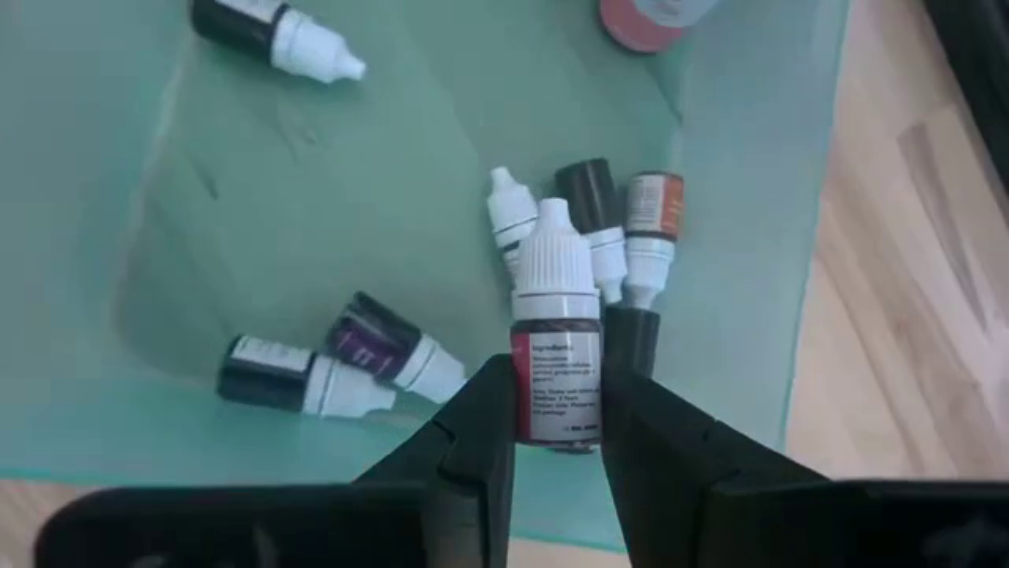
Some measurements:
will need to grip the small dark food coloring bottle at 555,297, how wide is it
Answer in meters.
Looks like 0.016m.
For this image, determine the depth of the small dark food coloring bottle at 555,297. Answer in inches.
The camera is 3.8in from the small dark food coloring bottle at 555,297.
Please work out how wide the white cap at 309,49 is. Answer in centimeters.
That'd be about 1.5cm.
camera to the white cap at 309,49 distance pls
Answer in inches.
5.9in from the camera.
